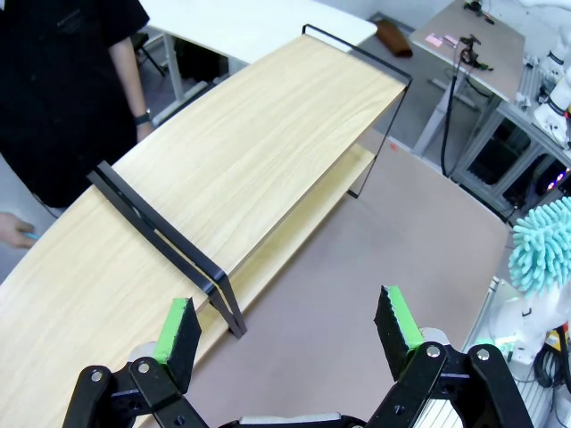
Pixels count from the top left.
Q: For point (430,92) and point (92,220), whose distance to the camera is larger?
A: point (430,92)
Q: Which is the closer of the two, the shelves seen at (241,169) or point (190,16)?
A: the shelves seen at (241,169)
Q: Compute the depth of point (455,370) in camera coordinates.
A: ~0.088 m
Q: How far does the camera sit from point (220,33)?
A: ~1.063 m
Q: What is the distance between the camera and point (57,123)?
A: ~0.495 m
